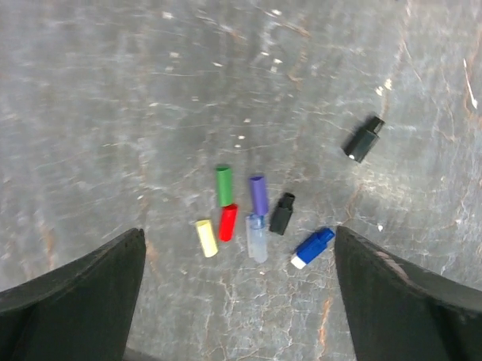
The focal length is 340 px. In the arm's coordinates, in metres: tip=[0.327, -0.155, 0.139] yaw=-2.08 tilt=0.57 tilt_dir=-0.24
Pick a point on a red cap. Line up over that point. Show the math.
Red cap: pixel (229, 211)
Spot straight below the gripper: (267, 162)
Offset right in the picture: about -0.029 m
Offset up in the picture: about -0.039 m
Picture right, in the arm's axes = (cos(yaw), sin(yaw)) = (cos(-2.08), sin(-2.08)) = (-0.487, -0.873)
Picture up, in the arm's axes = (-sin(yaw), cos(yaw)) = (0.873, -0.487)
Move = offset right * picture right + offset up * picture up = -0.029 * (-0.487, -0.873) + (-0.039) * (0.873, -0.487) = (-0.020, 0.044) m
Goal = tip + move = (0.327, -0.155) + (-0.020, 0.044) = (0.307, -0.111) m
Length of the move = sqrt((-0.020)^2 + 0.044^2) = 0.048 m
Lined up before the move (within 0.02 m)? 0.048 >= 0.02, so no
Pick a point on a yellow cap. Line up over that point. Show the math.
Yellow cap: pixel (204, 226)
Spot straight below the gripper: (267, 162)
Offset right in the picture: about -0.051 m
Offset up in the picture: about -0.054 m
Picture right, in the arm's axes = (cos(yaw), sin(yaw)) = (cos(-2.08), sin(-2.08)) = (-0.487, -0.873)
Picture up, in the arm's axes = (-sin(yaw), cos(yaw)) = (0.873, -0.487)
Move = offset right * picture right + offset up * picture up = -0.051 * (-0.487, -0.873) + (-0.054) * (0.873, -0.487) = (-0.022, 0.071) m
Goal = tip + move = (0.327, -0.155) + (-0.022, 0.071) = (0.305, -0.084) m
Length of the move = sqrt((-0.022)^2 + 0.071^2) = 0.074 m
Lined up before the move (within 0.02 m)? 0.074 >= 0.02, so no
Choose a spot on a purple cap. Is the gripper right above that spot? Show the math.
Purple cap: pixel (258, 181)
Spot straight below the gripper: (267, 162)
Offset right in the picture: about -0.007 m
Offset up in the picture: about -0.013 m
Picture right, in the arm's axes = (cos(yaw), sin(yaw)) = (cos(-2.08), sin(-2.08)) = (-0.487, -0.873)
Picture up, in the arm's axes = (-sin(yaw), cos(yaw)) = (0.873, -0.487)
Move = offset right * picture right + offset up * picture up = -0.007 * (-0.487, -0.873) + (-0.013) * (0.873, -0.487) = (-0.008, 0.012) m
Goal = tip + move = (0.327, -0.155) + (-0.008, 0.012) = (0.319, -0.143) m
Length of the move = sqrt((-0.008)^2 + 0.012^2) = 0.014 m
Lined up (within 0.02 m)? 0.014 < 0.02, so yes
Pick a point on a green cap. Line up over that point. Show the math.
Green cap: pixel (224, 174)
Spot straight below the gripper: (267, 162)
Offset right in the picture: about -0.032 m
Offset up in the picture: about -0.008 m
Picture right, in the arm's axes = (cos(yaw), sin(yaw)) = (cos(-2.08), sin(-2.08)) = (-0.487, -0.873)
Picture up, in the arm's axes = (-sin(yaw), cos(yaw)) = (0.873, -0.487)
Move = offset right * picture right + offset up * picture up = -0.032 * (-0.487, -0.873) + (-0.008) * (0.873, -0.487) = (0.009, 0.032) m
Goal = tip + move = (0.327, -0.155) + (0.009, 0.032) = (0.336, -0.123) m
Length of the move = sqrt(0.009^2 + 0.032^2) = 0.033 m
Lined up before the move (within 0.02 m)? 0.033 >= 0.02, so no
